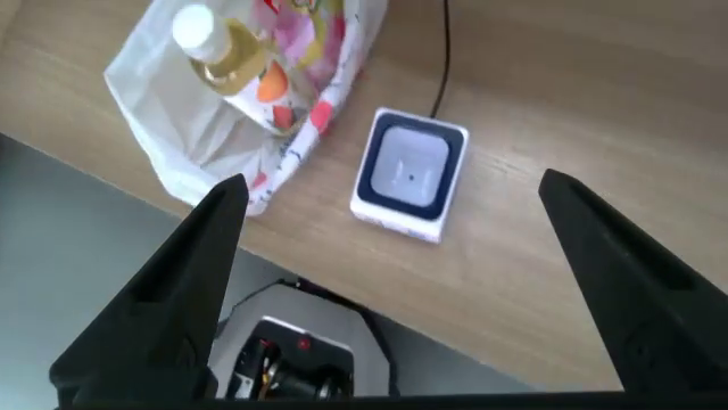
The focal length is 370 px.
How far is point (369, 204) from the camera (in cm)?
36.6
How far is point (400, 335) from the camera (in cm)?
110.9
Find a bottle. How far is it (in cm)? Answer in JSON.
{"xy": [239, 66], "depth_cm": 31.5}
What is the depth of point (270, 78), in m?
0.350
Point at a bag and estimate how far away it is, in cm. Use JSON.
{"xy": [203, 144], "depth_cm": 45.4}
